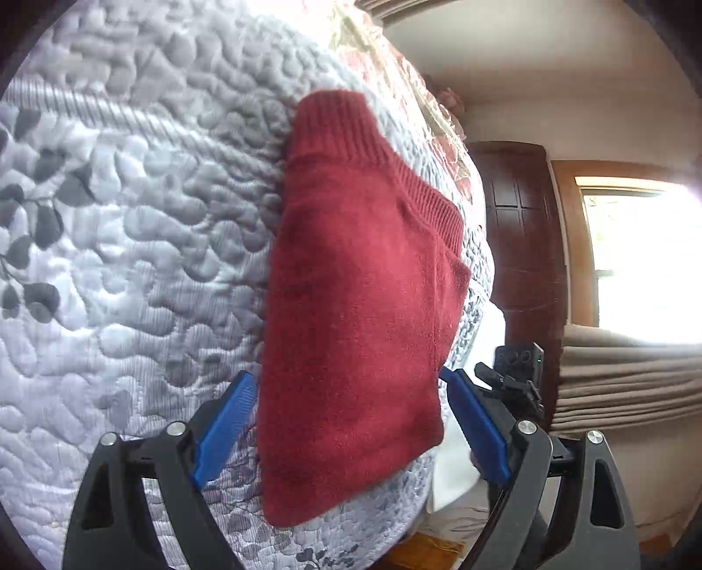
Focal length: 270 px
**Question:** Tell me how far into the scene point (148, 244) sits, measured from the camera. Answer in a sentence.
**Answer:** The camera is 10.7 centimeters from point (148, 244).

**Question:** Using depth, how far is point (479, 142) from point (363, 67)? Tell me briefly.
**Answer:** 102.0 centimeters or so.

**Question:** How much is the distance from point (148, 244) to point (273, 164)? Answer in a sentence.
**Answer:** My estimate is 9.2 centimeters.

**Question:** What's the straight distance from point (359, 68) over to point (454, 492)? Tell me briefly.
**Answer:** Roughly 127.7 centimeters.

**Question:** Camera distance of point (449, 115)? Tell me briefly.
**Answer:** Estimated at 112.8 centimeters.

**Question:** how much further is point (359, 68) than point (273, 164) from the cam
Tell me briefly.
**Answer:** Just about 44.5 centimeters.

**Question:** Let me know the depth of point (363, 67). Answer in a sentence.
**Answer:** I'd estimate 61.0 centimeters.

